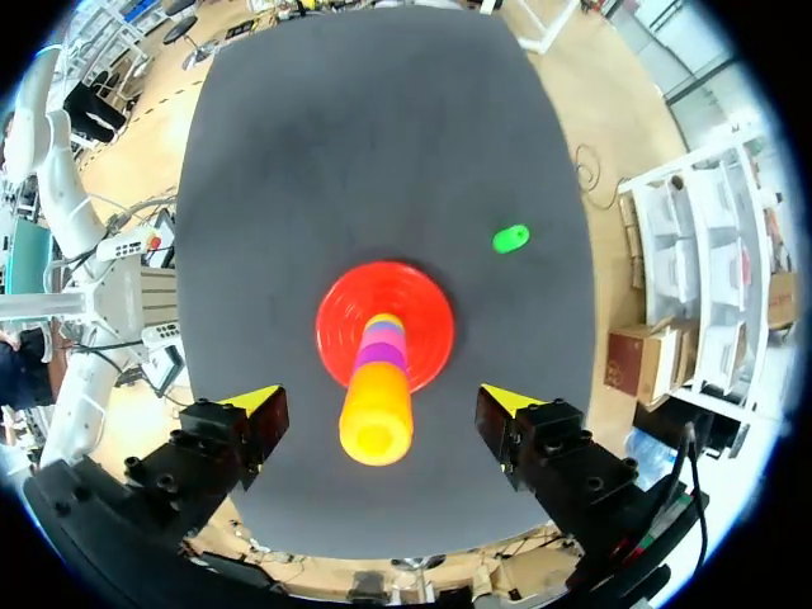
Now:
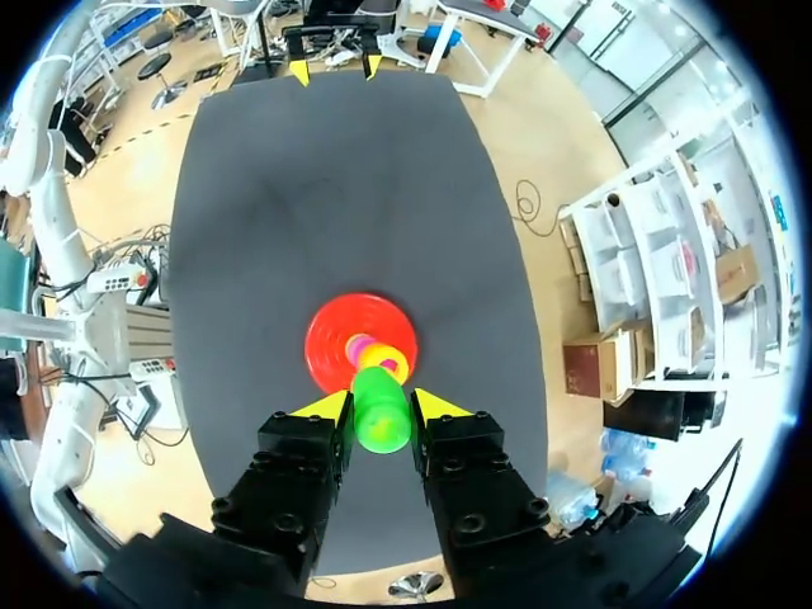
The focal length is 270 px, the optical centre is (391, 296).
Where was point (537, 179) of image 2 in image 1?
[597, 146]
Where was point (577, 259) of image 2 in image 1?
[634, 240]
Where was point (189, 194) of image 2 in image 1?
[200, 148]
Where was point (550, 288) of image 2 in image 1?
[603, 267]
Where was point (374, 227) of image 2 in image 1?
[411, 180]
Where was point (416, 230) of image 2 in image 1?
[464, 186]
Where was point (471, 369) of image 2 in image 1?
[514, 365]
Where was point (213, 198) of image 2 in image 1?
[224, 150]
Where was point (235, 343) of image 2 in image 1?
[241, 312]
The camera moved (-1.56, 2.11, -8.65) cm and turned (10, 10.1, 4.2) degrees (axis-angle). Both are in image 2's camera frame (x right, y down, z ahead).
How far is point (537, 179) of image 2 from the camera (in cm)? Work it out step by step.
Match in image 1: (597, 146)
Lens distortion: too large to triangulate
Estimated depth ~ 147.3 cm
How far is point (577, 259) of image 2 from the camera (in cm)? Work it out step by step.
Match in image 1: (634, 240)
Lens distortion: too large to triangulate
Estimated depth ~ 143.6 cm
